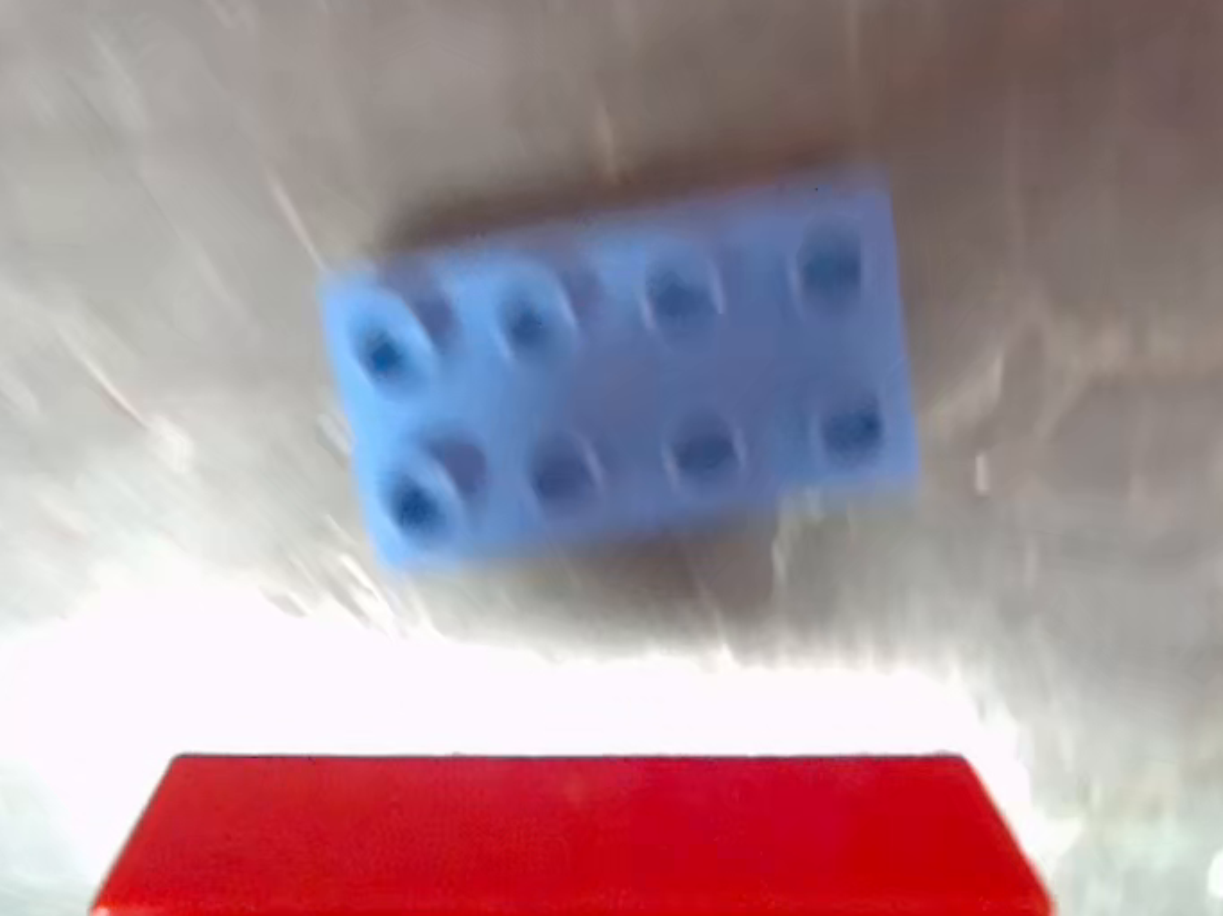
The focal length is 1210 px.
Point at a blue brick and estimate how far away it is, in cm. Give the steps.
Pixel: (632, 371)
Edges: (350, 424), (901, 324)
Apparent size = sqrt((901 - 350)**2 + (424 - 324)**2) = 560 px
Real size ~ 6.2 cm
Distance from the camera = focal length * real size / apparent size = 1210 * 6.2 / 560 = 13.4 cm
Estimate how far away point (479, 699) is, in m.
0.16
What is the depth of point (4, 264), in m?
0.16
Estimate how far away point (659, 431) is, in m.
0.13
